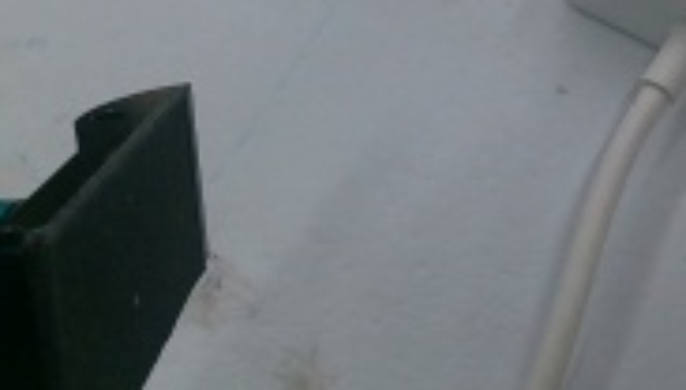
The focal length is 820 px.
I'm trying to figure out if pixel x=144, y=346 or pixel x=492, y=193 is closer to the camera. Which?
pixel x=144, y=346
Give me the range from the camera to pixel x=211, y=294. I need it in centimeters.
approx. 22.5 centimetres
Quick one: pixel x=511, y=166 or pixel x=193, y=28, which is farther out from the camera?
pixel x=193, y=28
Depth reading at pixel x=320, y=35 in centimeters?
approx. 24.5 centimetres
Estimate depth: pixel x=253, y=54. I need it in centimeters.
approx. 25.0 centimetres
